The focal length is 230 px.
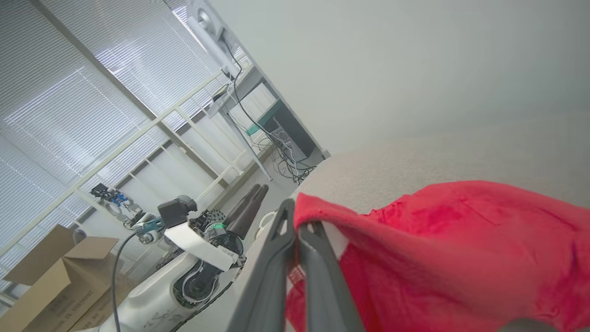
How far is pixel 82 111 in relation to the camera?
187.9cm

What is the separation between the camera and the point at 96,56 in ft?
6.21

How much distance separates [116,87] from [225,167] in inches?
47.52

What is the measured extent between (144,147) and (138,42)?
3.103ft

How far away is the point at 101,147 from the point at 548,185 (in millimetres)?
2660

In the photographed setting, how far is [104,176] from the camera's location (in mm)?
2047

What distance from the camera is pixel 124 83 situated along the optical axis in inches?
79.61

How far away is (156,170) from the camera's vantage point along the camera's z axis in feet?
7.35

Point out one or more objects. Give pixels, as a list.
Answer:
- cardboard box [51, 272]
- garment [438, 240]

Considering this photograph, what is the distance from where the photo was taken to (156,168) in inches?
88.42

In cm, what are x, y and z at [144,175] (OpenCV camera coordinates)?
(-146.6, -7.7, 220.6)

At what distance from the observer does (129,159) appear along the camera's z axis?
6.953 ft

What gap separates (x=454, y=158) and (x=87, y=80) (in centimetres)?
266.7

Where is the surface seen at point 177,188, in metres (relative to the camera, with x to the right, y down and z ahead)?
(-1.199, 0.056, 2.328)

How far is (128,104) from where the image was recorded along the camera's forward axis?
2055 mm
